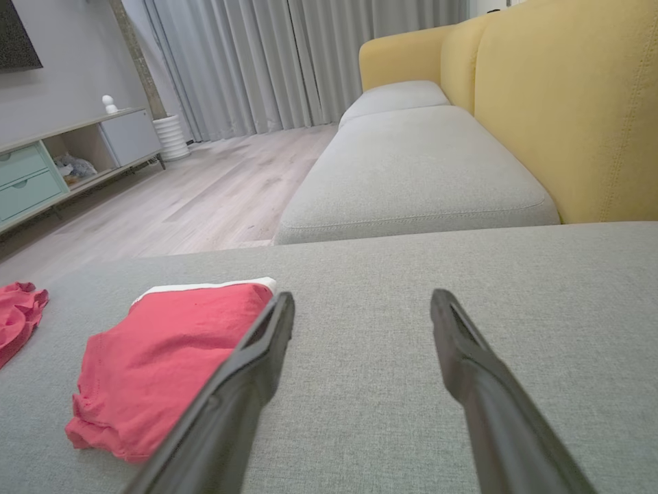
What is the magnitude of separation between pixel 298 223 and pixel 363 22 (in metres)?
3.289

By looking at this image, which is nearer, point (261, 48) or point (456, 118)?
point (456, 118)

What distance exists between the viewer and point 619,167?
0.489 metres

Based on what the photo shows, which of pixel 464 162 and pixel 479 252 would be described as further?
pixel 464 162

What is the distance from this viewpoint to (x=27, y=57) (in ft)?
7.590

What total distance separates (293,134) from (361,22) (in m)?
1.192

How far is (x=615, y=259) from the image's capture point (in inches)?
13.34

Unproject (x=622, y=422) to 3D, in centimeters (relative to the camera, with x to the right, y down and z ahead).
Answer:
(19.3, 11.5, 19.4)

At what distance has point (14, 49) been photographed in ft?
7.339

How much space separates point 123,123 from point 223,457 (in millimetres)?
3142

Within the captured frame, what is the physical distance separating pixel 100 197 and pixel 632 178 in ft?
9.961

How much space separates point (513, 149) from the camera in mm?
907

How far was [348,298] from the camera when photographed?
359mm

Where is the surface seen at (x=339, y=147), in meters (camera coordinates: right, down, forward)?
(0.036, -0.315, 1.106)

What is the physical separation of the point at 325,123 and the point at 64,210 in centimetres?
243.9

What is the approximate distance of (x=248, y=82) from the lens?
3688 mm

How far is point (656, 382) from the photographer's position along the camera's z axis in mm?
210

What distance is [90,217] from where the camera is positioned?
7.323 ft

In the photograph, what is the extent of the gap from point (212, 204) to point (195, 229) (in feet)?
1.135

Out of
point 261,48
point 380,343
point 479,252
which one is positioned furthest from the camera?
point 261,48

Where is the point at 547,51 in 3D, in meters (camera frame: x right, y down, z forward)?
(0.453, -0.408, 0.687)

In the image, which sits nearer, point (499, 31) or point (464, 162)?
point (464, 162)

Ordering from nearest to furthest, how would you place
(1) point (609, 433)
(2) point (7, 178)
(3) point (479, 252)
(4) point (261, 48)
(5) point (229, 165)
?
(1) point (609, 433) → (3) point (479, 252) → (2) point (7, 178) → (5) point (229, 165) → (4) point (261, 48)
